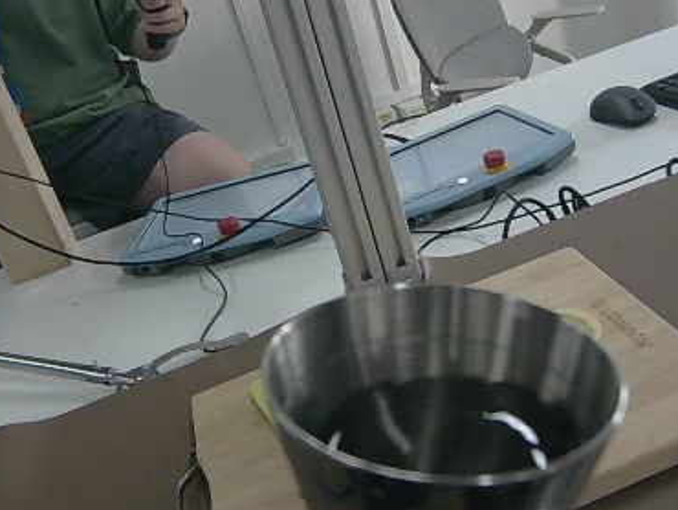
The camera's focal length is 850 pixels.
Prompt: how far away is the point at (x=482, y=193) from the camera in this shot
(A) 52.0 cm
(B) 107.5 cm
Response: (B) 107.5 cm

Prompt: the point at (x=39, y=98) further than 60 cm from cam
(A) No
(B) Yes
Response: (B) Yes

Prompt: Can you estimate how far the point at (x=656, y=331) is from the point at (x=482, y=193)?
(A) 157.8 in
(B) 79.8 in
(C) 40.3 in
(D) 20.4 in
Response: (D) 20.4 in

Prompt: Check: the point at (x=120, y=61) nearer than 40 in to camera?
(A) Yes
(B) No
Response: (B) No

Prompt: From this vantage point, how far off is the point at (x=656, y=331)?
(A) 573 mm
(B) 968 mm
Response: (A) 573 mm

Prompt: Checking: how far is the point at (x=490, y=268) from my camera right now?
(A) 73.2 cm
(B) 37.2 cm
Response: (A) 73.2 cm

